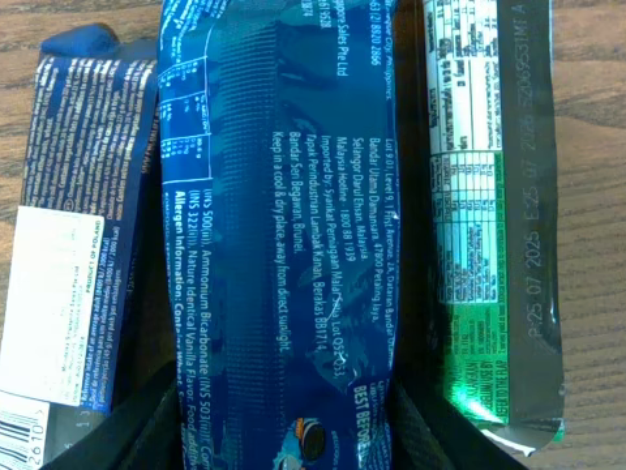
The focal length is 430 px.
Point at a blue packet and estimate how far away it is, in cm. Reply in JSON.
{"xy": [278, 102], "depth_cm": 7.3}
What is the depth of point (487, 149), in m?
0.091
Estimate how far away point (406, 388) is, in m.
0.078
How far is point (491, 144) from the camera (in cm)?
9.1
